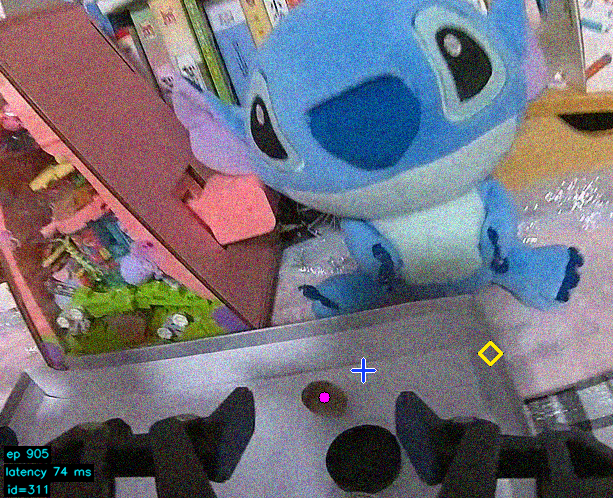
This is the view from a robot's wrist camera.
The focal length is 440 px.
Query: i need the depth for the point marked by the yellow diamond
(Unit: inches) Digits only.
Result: 7.1
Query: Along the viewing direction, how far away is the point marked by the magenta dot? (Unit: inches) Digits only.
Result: 7.8
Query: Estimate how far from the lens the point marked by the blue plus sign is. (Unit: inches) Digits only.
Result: 8.5
